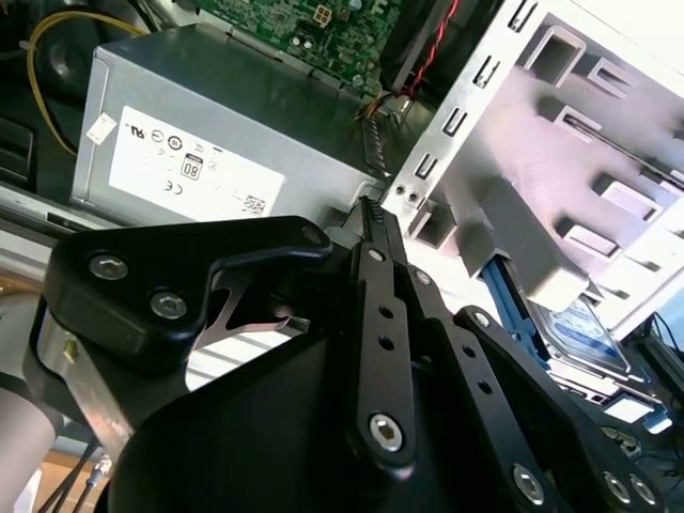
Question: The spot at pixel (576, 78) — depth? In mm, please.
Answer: About 315 millimetres

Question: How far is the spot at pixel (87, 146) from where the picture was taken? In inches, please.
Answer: About 7.7 inches

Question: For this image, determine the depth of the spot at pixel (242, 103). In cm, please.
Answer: About 20.0 centimetres

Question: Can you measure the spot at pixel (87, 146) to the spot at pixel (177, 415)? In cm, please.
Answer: About 18.0 centimetres

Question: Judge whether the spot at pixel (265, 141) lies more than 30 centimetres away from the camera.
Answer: No

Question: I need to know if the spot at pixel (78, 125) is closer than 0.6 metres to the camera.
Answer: Yes

